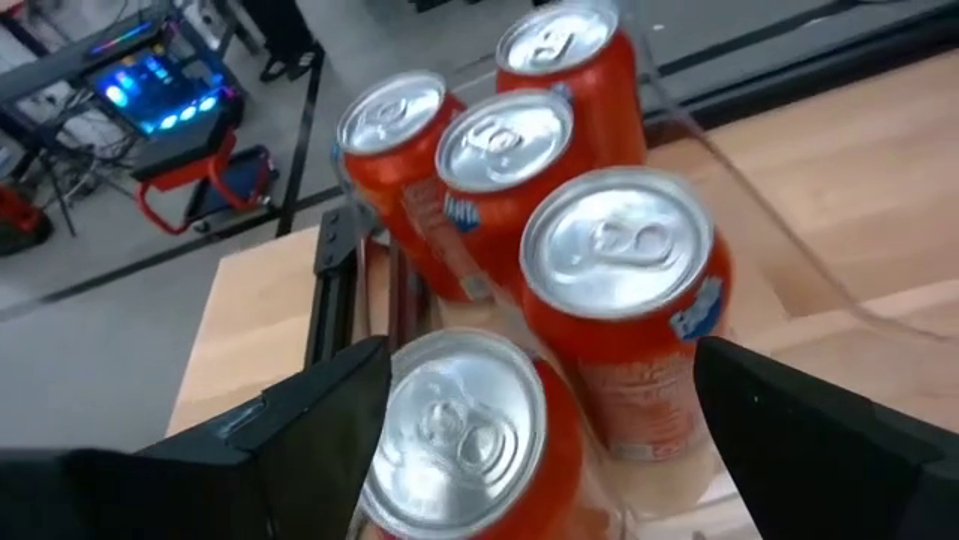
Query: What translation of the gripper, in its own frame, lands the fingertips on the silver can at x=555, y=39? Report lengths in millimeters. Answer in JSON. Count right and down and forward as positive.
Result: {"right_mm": 22, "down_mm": -81, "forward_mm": 149}
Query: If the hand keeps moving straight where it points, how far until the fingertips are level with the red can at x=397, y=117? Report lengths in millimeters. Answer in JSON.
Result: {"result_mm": 132}
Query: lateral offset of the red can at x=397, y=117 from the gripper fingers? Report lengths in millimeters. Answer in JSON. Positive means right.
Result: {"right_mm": -49}
